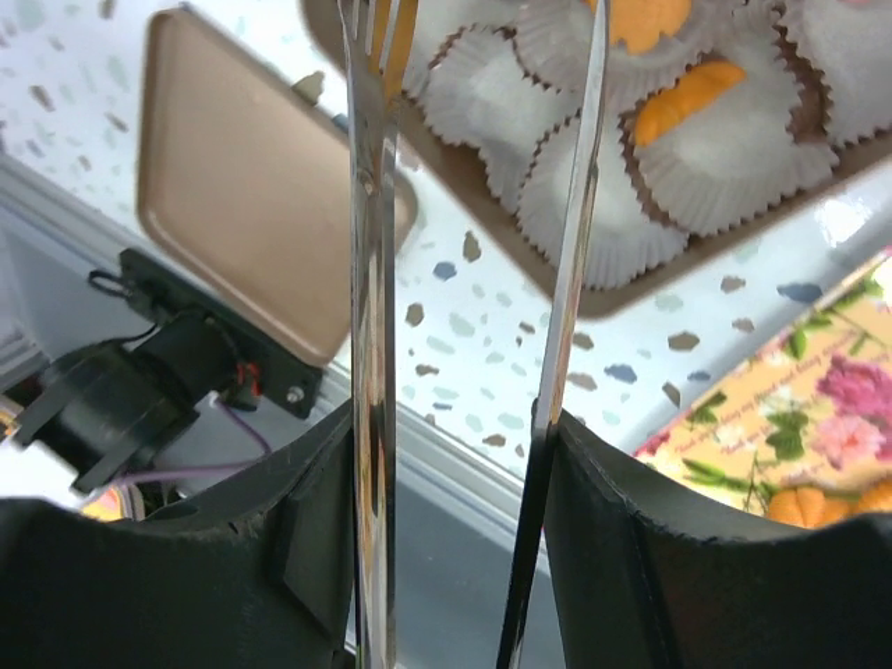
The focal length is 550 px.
> If a gripper meant to grasp the rightmost of the paper cup at pixel (x=627, y=244) or the lid at pixel (x=243, y=191) in the image slipped onto the other one, which did it end up grasping?
the lid
> Mirror this picture across its vertical midline: is the paper cup at pixel (x=627, y=244) now right or left of centre?
left
> Suppose the lid at pixel (x=243, y=191) is slid to the left in the camera's view while the gripper stays still. Relative to the gripper, is the lid at pixel (x=243, y=191) moving toward it or away from it?
away from it
